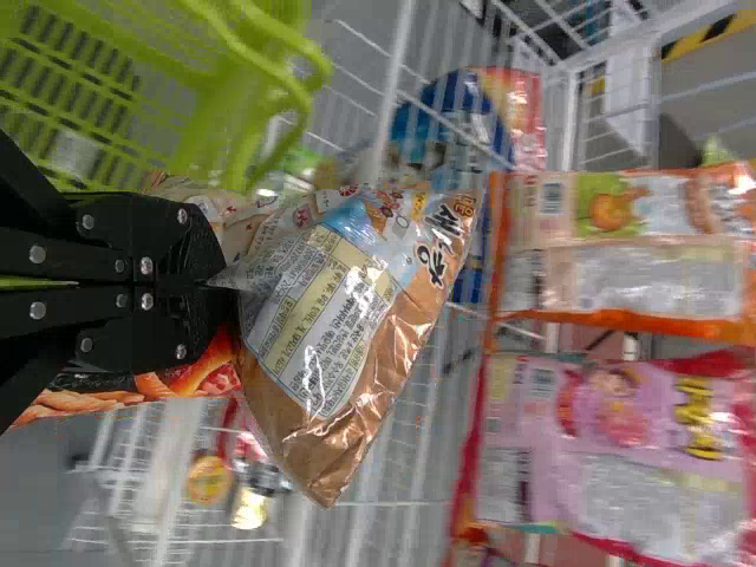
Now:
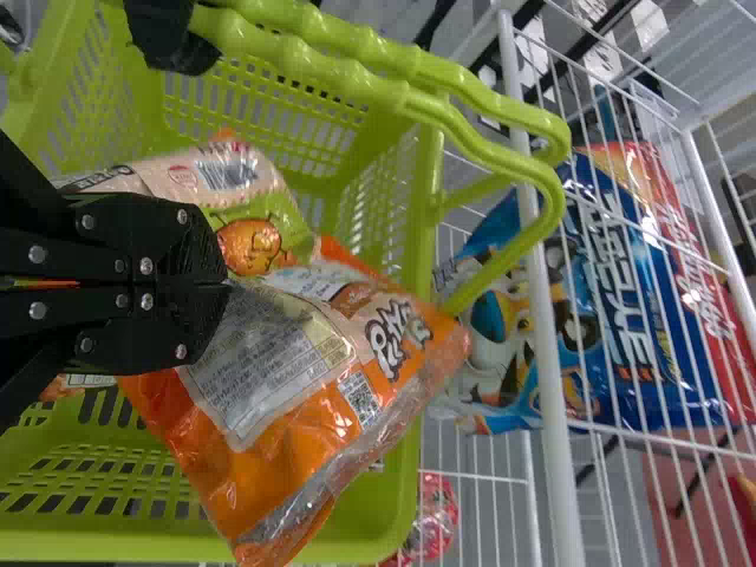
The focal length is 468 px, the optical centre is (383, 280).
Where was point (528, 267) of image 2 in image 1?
[369, 161]
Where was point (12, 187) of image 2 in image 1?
on the gripper
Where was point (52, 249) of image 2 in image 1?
on the gripper
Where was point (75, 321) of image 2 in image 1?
on the gripper
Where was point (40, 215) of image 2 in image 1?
on the gripper
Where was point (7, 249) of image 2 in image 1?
on the gripper
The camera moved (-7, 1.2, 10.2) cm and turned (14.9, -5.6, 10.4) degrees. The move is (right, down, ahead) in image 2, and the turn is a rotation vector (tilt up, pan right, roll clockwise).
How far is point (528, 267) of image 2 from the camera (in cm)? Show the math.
Match in image 1: (369, 161)
Lens distortion: small
Without the rotation = (369, 161) rotated by (-14.9, 5.6, -10.4) degrees = (405, 285)
Shift in x = 405 - 528 = -123 px
Pixels from centre = 405 - 383 = 22 px
Depth = (focal length * move right - pixels from centre * move ahead) / shift = (468 * (-7) - 22 * 10.2) / (-123) = (-3276 - 224.4) / (-123) = -3500.4 / (-123) = 28.5 cm
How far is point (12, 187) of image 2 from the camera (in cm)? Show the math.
Match in image 1: it moves with the camera, so can't triangulate
Depth ~ 9.7 cm
